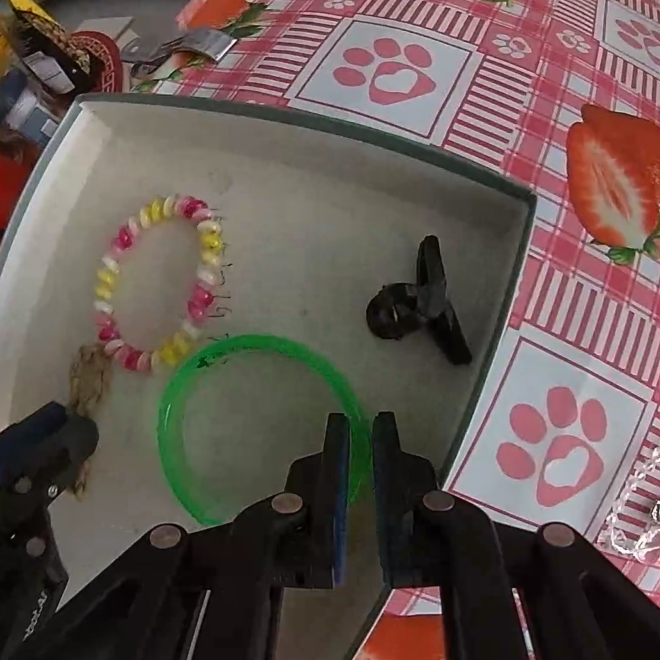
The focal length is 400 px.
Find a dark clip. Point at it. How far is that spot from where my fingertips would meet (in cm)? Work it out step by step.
Where the fingertips would meet: at (359, 435), depth: about 12.9 cm
Dark clip: at (403, 307), depth: about 12.0 cm
Ahead = object depth - fingertip depth = 12.0 - 12.9 = -0.9 cm
Right of the fingertips: about 1.3 cm
Down from the fingertips: about -4.2 cm
Distance = sqrt(ahead^2 + right^2 + down^2) = sqrt((-0.9)^2 + 1.3^2 + (-4.2)^2) = 4.5 cm
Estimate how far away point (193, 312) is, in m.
0.14
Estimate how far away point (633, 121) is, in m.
0.14
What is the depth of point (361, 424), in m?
0.13
